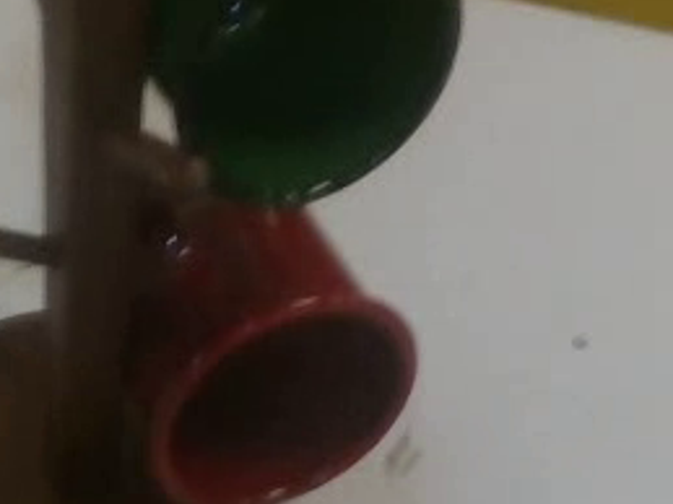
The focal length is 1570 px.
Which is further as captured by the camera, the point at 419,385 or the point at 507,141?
the point at 507,141

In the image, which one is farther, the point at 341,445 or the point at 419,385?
the point at 419,385

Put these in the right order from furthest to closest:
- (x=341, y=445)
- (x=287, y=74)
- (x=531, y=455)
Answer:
(x=531, y=455)
(x=341, y=445)
(x=287, y=74)

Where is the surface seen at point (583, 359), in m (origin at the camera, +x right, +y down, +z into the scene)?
(0.106, 0.047, 0.678)

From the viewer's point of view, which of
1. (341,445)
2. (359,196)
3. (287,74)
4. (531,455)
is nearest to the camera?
(287,74)

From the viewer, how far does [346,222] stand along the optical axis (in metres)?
0.714

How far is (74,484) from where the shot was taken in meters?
0.568

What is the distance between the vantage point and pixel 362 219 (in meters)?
0.716

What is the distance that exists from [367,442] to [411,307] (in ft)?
0.452

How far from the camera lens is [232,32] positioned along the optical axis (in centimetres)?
42.6

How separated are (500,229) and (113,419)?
24.2cm

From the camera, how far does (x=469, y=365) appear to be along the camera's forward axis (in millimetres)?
666

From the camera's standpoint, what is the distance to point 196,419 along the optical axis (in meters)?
0.560

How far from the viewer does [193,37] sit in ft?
1.355

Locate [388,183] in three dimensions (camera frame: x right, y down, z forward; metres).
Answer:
(0.024, -0.032, 0.734)

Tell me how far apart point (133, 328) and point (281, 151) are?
96 millimetres

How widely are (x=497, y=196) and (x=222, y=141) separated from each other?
1.031 ft

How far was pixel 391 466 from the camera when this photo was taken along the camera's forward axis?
62.3 centimetres

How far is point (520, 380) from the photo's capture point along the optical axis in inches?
26.16

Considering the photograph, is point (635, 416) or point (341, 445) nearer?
point (341, 445)

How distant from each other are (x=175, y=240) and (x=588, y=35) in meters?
0.395

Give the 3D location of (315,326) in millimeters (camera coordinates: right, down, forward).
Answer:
(-7, 27, 563)

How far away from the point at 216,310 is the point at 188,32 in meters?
0.111
